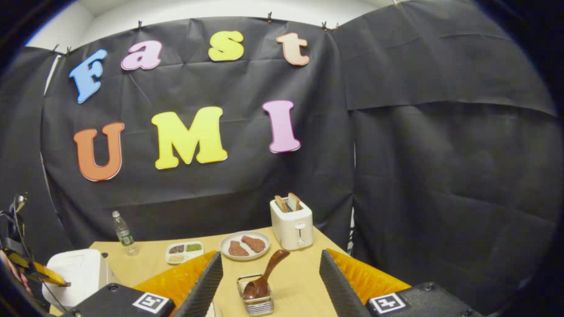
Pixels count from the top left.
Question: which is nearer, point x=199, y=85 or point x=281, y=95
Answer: point x=199, y=85

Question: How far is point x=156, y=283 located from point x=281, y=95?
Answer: around 110.6 cm

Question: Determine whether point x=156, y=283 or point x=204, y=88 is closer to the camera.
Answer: point x=156, y=283

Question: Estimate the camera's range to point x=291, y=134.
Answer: around 106.4 cm

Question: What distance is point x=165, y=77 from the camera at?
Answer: around 83.2 cm

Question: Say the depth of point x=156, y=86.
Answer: around 81.6 cm

